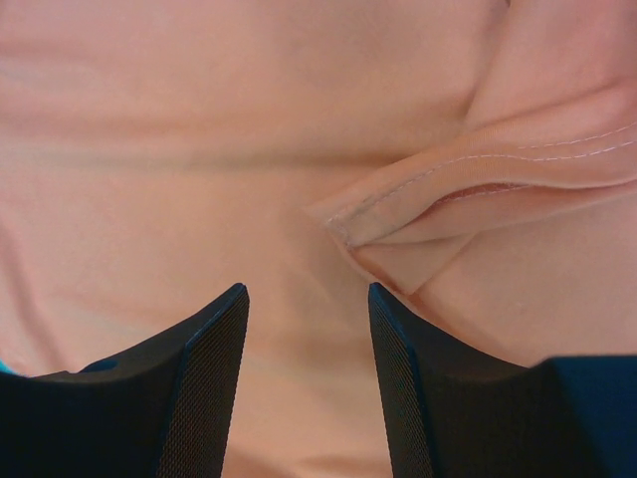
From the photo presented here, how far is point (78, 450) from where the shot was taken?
53mm

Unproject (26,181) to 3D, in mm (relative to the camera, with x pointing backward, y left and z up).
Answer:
(-215, 163, 33)

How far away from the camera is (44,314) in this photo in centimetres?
24.7

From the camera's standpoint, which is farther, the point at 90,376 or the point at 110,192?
the point at 110,192

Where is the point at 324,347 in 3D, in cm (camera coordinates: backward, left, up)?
(-19.6, -0.2, -5.2)

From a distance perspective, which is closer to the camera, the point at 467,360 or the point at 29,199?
the point at 467,360

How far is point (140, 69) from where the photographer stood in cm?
17.5

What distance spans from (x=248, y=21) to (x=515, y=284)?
0.495 feet

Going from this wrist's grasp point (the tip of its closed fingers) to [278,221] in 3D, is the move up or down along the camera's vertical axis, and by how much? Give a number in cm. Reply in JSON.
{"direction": "up", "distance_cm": 2.9}

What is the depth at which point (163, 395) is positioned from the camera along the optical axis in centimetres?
7.2

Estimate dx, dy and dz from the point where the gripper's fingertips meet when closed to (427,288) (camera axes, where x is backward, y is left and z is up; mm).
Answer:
(-22, -52, -1)

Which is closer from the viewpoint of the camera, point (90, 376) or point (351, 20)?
point (90, 376)

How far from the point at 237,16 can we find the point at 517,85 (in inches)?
4.32

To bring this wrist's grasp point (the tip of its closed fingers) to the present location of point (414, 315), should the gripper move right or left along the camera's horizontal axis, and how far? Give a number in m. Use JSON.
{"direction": "right", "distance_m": 0.031}

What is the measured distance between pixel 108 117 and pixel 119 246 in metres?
0.067

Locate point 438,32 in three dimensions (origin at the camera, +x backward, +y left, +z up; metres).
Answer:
(-0.138, -0.042, 0.074)

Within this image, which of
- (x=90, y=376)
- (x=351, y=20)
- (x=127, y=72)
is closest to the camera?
(x=90, y=376)

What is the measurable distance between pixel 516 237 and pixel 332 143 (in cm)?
8.2

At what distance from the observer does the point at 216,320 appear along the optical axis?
4.21 inches

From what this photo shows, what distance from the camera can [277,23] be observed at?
0.153 metres

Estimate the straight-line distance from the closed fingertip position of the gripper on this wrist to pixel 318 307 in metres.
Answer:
0.043

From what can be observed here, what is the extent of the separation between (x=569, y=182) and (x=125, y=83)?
0.191m

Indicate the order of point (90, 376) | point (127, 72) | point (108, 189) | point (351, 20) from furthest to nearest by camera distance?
point (108, 189), point (127, 72), point (351, 20), point (90, 376)

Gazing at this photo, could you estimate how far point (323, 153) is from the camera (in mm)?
165

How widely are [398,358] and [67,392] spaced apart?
0.066 m

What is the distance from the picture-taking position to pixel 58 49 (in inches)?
7.21

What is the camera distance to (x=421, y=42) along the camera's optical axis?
0.462 ft
